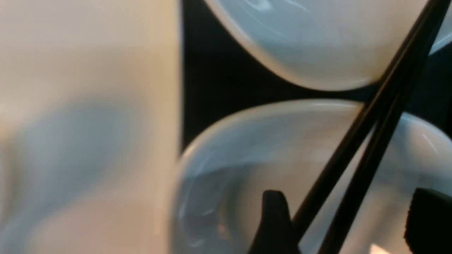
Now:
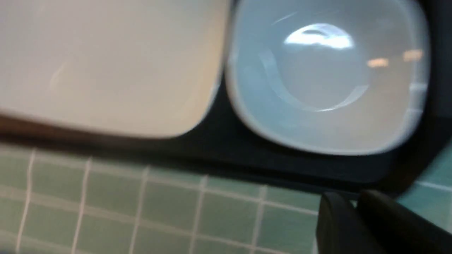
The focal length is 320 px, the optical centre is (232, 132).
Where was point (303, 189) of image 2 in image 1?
out of view
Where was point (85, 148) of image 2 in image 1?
out of view
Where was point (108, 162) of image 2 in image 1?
out of view
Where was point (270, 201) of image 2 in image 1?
out of view
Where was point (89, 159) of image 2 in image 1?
out of view
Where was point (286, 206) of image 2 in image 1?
out of view
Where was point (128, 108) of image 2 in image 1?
out of view
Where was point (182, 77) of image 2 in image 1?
[120, 231]
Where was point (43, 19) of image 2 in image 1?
out of view
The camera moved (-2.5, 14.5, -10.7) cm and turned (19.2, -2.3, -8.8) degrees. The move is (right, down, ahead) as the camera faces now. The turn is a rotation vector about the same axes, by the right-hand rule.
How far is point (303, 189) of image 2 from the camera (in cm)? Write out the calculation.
Match in image 1: out of view, so can't triangulate
Estimated depth ≈ 25.4 cm
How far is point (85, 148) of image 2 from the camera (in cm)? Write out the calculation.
Match in image 1: out of view, so can't triangulate
Estimated depth ≈ 26.5 cm
